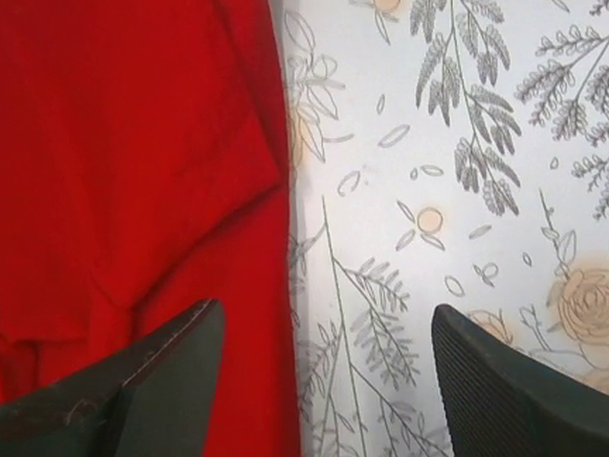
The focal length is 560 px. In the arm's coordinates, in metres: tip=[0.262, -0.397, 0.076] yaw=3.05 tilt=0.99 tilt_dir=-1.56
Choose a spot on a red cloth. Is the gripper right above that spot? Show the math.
Red cloth: at (90, 172)
Spot straight below the gripper: (350, 311)
Error right in the image ≈ -0.100 m
Error up in the image ≈ 0.053 m
Image right, in the arm's axes = (cos(yaw), sin(yaw)) = (cos(3.05), sin(3.05)) = (-0.996, 0.091)
Image up, in the arm's axes = (-sin(yaw), cos(yaw)) = (-0.091, -0.996)
Move = error right × image right + error up × image up = -0.100 × (-0.996, 0.091) + 0.053 × (-0.091, -0.996) = (0.095, -0.062) m
Goal = tip + move = (0.262, -0.397) + (0.095, -0.062) = (0.357, -0.459) m
Distance to move = √(0.095² + (-0.062)²) = 0.113 m
Lined up (within 0.02 m)? 0.113 ≥ 0.02, so no
